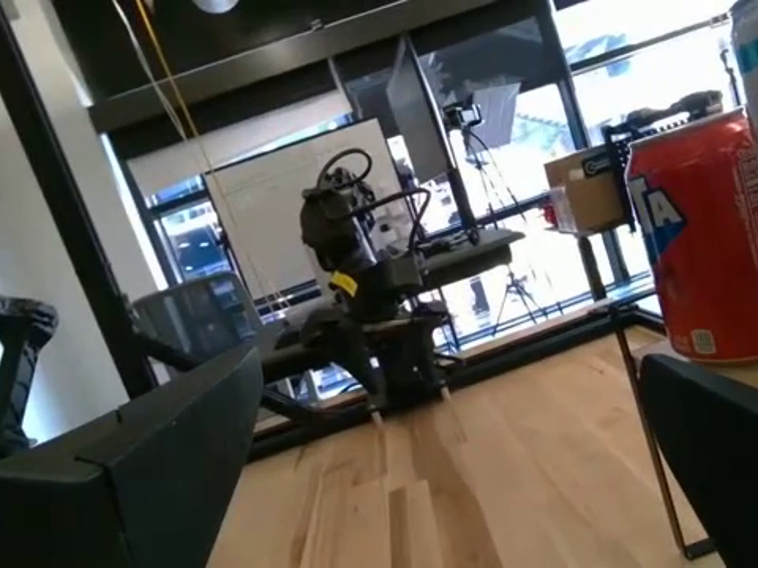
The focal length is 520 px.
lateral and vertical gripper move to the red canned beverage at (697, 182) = right: 12.4cm and up: 1.6cm
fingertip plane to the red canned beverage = 14.9cm
